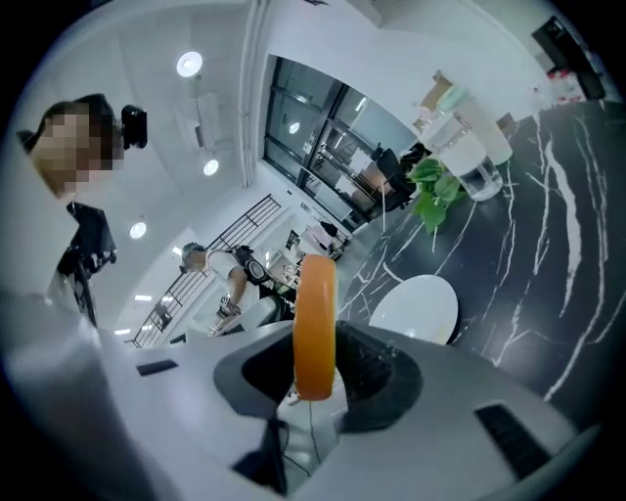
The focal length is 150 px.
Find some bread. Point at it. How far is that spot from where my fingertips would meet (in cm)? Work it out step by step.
Where the fingertips would meet: at (308, 318), depth ≈ 10.7 cm
Bread: at (315, 323), depth ≈ 8.2 cm
Forward = object depth - fingertip depth = 8.2 - 10.7 = -2.5 cm
Right of the fingertips ≈ 0.6 cm
Down from the fingertips ≈ -0.9 cm
Total distance = √(forward² + right² + down²) = √((-2.5)² + 0.6² + (-0.9)²) = 2.7 cm
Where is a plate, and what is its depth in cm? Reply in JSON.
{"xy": [415, 309], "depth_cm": 19.0}
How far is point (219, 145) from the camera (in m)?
3.449
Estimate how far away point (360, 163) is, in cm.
320.8
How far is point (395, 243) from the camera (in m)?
0.418
